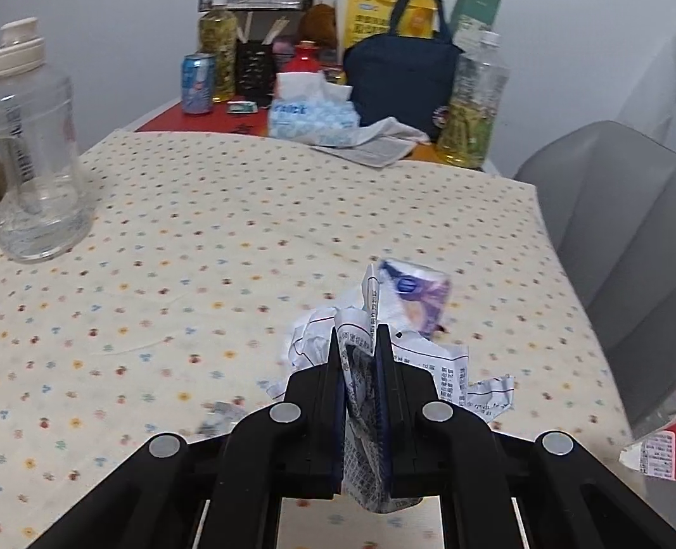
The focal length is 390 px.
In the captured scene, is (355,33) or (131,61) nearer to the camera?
(355,33)

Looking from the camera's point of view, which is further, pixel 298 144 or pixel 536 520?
pixel 298 144

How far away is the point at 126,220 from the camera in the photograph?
1.238ft

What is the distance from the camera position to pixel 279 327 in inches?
11.68

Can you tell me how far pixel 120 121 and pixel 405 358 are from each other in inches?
48.24

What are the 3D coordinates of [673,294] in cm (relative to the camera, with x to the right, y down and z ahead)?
(51.3, 4.6, 43.4)

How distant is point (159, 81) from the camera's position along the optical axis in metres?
0.928

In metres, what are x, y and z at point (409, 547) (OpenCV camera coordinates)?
(0.037, 0.154, 0.177)

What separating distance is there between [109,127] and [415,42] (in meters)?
0.972

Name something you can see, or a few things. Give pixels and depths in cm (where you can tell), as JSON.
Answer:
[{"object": "clear water jug", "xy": [27, 164]}, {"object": "tissue box", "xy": [312, 113], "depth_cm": 55.5}, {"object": "navy bag", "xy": [395, 82], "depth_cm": 61.2}, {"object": "crumpled printed paper", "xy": [439, 379]}, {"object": "flowered table", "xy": [103, 341], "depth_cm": 25.6}]

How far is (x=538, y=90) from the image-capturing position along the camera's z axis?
0.882 m

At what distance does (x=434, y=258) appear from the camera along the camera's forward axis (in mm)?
392

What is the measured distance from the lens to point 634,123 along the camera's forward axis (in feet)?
2.794

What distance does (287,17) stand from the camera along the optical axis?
2.403ft

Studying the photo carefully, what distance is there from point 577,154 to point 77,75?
1365 millimetres

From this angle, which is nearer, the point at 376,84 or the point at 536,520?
the point at 536,520

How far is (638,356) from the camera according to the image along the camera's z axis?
469 millimetres

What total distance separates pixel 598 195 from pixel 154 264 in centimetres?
68.9
